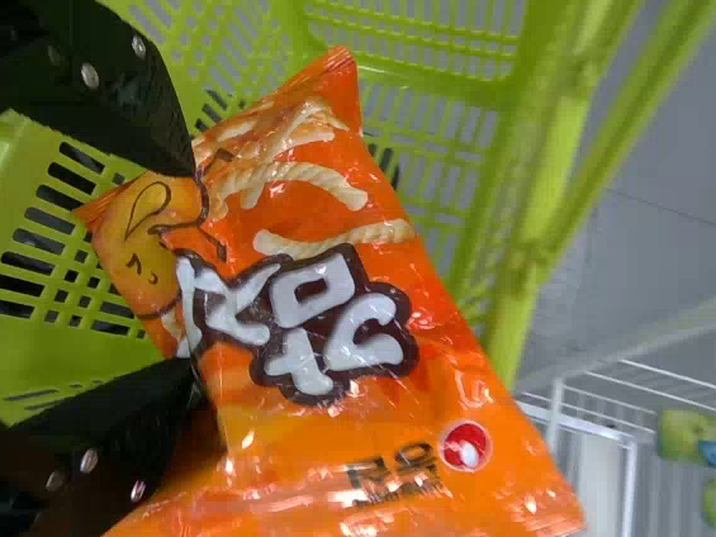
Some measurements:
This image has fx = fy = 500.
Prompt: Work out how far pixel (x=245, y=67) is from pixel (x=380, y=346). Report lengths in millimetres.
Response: 254mm

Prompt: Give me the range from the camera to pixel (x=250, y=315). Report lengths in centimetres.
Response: 18.1cm

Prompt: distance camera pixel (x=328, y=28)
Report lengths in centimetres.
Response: 37.4cm

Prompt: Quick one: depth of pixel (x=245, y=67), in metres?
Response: 0.344m

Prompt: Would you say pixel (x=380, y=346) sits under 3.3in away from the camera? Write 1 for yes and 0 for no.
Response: 0

